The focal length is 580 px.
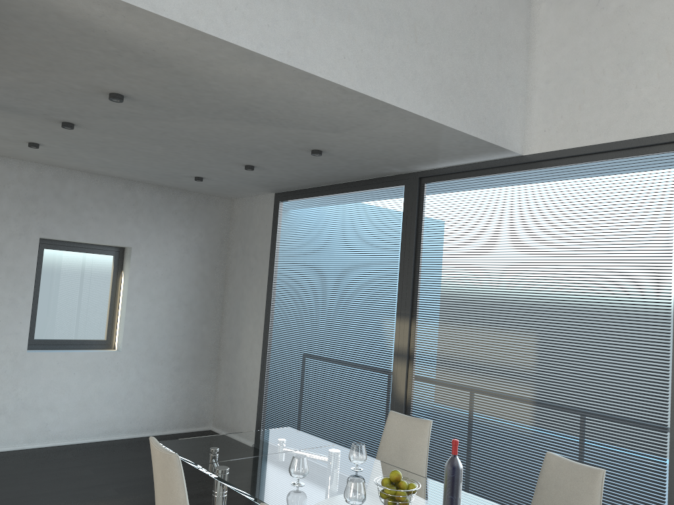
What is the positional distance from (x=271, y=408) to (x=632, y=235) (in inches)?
153

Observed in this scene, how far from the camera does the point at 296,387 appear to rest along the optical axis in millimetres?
5676

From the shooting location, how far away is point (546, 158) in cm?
388

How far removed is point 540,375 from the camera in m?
3.78

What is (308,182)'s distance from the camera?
5555mm

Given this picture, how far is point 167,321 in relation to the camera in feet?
21.1

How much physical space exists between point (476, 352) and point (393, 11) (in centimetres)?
234

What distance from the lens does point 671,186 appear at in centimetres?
330

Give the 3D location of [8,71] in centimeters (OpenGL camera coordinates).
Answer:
(-174, 96, -309)

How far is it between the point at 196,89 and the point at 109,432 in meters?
4.26

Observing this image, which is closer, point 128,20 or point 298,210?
point 128,20

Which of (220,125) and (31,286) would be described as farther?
(31,286)

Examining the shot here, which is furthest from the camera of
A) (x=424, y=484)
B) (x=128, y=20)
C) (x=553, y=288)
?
(x=553, y=288)

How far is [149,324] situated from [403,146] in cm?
370

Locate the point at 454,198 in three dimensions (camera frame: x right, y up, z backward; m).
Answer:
(0.90, 0.42, -4.47)

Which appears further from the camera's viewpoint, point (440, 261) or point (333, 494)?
point (440, 261)

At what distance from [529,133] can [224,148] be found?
223 centimetres

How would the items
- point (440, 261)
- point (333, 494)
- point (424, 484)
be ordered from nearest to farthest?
1. point (333, 494)
2. point (424, 484)
3. point (440, 261)

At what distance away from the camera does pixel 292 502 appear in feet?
8.30

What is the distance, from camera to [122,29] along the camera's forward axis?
248 centimetres

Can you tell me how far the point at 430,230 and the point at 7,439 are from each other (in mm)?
4319

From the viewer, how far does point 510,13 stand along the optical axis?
3.92m

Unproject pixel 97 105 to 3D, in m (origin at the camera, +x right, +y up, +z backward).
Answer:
(-1.47, 0.90, -3.58)
